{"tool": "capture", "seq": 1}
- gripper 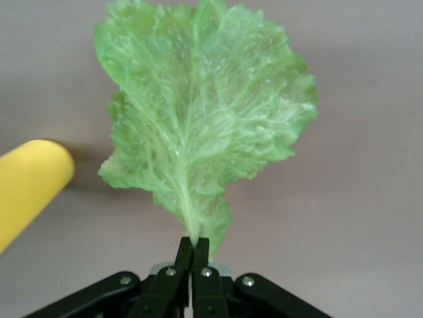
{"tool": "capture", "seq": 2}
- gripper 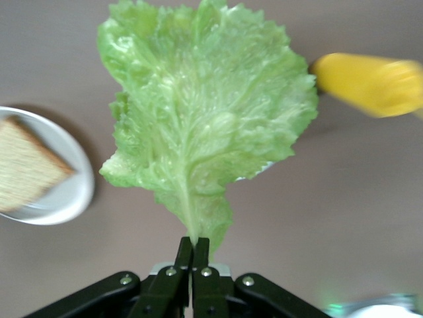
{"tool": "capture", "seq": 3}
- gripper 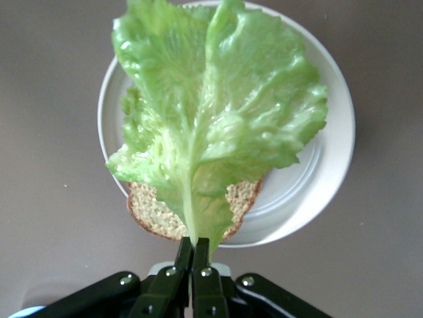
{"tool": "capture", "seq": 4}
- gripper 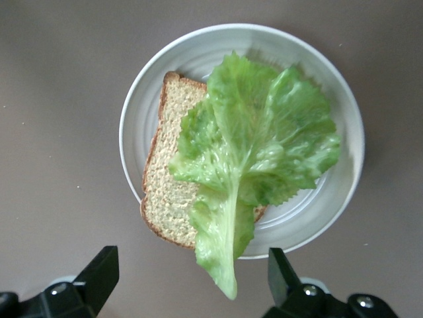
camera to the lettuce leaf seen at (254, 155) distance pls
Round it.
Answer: approximately 19 cm
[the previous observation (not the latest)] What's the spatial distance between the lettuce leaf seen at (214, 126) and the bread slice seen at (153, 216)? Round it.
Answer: approximately 13 cm
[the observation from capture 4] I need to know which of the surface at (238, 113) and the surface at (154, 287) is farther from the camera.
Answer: the surface at (154, 287)
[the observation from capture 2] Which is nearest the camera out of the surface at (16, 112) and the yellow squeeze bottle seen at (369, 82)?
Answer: the yellow squeeze bottle seen at (369, 82)
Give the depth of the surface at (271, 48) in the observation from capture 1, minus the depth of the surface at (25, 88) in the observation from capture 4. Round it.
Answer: -12 cm
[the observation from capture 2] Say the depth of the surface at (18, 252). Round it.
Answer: approximately 49 cm
